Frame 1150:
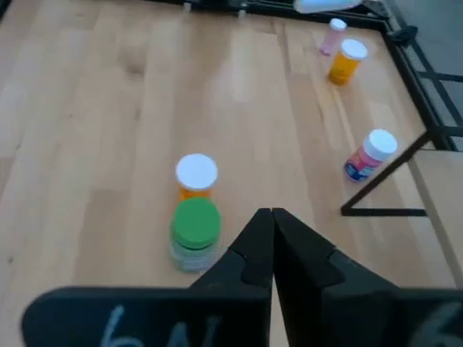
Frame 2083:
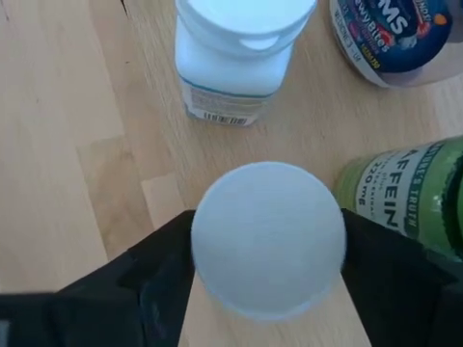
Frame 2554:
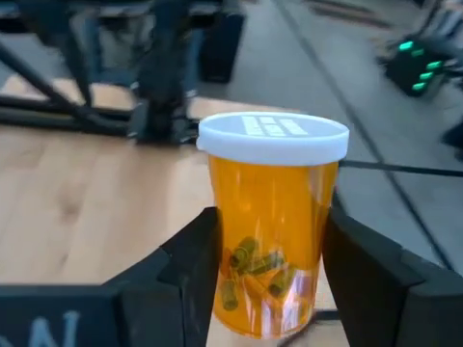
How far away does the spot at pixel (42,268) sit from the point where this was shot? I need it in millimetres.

Roughly 439mm.

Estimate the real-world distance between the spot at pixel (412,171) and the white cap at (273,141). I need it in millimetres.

Roughly 2619mm.

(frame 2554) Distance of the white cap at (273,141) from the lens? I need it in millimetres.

Roughly 80mm.

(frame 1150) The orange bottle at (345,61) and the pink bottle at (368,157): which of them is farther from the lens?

The orange bottle.

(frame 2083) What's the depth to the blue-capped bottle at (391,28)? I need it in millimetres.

Roughly 124mm.

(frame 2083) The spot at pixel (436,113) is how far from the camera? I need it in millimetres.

Roughly 166mm.

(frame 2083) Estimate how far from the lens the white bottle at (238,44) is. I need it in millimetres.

Roughly 80mm.

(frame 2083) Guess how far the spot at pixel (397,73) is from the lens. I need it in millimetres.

Roughly 138mm.

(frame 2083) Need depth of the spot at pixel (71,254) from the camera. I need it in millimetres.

Roughly 253mm.

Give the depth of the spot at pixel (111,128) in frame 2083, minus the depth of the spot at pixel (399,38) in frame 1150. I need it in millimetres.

-359mm.

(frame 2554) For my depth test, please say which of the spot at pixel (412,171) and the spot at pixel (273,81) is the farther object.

The spot at pixel (273,81).

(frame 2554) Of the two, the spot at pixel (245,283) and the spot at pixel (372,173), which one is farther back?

The spot at pixel (372,173).

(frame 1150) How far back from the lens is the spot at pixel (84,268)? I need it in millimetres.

Roughly 329mm.

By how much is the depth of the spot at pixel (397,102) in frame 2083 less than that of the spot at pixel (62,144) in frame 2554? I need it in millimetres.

445mm.

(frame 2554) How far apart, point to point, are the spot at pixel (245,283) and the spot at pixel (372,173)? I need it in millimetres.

Roughly 2323mm.

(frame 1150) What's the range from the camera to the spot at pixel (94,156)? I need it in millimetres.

Roughly 402mm.

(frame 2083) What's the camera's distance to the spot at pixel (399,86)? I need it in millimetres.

Roughly 147mm.

